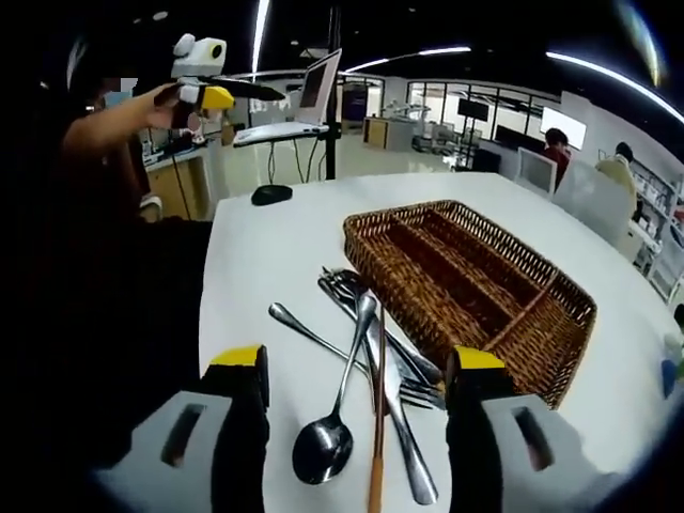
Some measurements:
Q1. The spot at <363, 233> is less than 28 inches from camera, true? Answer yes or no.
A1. yes

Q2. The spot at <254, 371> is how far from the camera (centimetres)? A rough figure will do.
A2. approximately 8 centimetres

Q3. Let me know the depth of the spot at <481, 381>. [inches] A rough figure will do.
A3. approximately 3 inches

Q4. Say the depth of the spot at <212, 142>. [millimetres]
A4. approximately 1635 millimetres

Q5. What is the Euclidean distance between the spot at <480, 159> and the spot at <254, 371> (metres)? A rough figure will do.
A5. approximately 5.01 metres

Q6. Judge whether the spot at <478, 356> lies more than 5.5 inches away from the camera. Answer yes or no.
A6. no

